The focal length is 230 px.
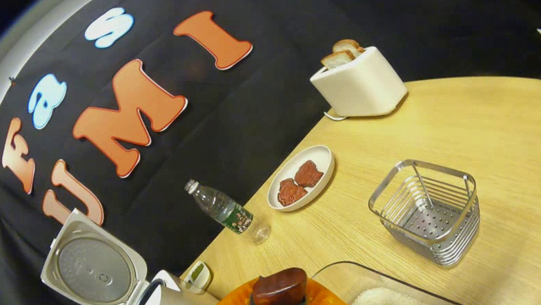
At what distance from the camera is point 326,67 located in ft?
1.69

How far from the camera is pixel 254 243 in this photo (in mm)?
468

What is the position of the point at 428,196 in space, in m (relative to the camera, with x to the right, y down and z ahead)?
(0.191, 0.054, 0.210)

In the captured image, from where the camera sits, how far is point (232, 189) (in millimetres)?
764

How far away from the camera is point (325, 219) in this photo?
1.200 feet

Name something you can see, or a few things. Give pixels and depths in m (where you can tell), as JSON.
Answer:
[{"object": "wooden spoon", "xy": [280, 289], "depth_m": 0.088}, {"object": "wire chopstick holder", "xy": [428, 209]}, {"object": "white toaster", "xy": [359, 81], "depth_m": 0.418}, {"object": "small dish", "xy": [196, 275], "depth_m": 0.534}, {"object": "water bottle", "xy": [225, 209]}, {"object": "wooden table", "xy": [494, 133]}]

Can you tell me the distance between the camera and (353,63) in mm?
403

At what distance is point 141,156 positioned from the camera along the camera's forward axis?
26.03 inches

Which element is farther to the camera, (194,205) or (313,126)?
(313,126)

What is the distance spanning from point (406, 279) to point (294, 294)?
17.6cm

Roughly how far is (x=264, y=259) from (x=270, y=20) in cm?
90.6

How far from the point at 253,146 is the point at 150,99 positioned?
413 mm

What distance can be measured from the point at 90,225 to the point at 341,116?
69.3cm

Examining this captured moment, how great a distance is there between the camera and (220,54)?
70.1 cm

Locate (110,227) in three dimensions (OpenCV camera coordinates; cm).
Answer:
(-62.8, 29.9, 63.9)

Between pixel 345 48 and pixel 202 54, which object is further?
pixel 202 54

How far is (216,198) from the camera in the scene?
428mm
